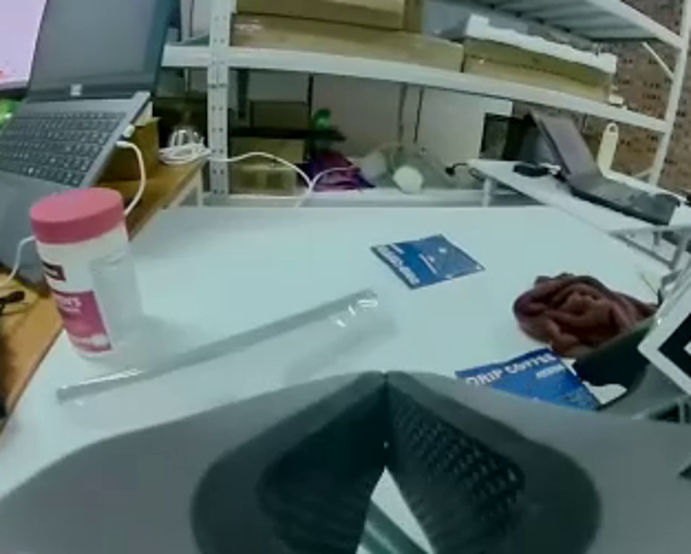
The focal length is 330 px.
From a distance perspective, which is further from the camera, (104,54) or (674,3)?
(674,3)

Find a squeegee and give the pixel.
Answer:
(228, 341)

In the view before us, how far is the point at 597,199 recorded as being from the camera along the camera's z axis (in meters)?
0.788

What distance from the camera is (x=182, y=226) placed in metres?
0.493

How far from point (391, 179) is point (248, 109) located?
2.040 feet

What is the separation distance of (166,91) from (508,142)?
1610 millimetres

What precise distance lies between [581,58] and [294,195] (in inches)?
51.84

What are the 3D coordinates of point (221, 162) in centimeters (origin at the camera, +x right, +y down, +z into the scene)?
(-38.1, -33.3, 94.9)

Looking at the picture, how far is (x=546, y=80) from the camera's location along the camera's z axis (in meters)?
1.046

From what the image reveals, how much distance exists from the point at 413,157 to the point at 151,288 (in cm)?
119.3

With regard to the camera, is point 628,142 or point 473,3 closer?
point 473,3

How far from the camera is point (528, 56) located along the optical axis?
0.981m

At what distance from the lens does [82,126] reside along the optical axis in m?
0.353

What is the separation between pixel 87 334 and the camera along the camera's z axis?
26.9 cm

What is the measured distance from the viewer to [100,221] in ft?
0.738

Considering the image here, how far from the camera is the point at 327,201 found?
1.090 metres

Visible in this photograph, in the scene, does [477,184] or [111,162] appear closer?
[111,162]

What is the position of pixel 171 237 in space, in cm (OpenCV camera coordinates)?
(-25.4, -5.0, 46.5)
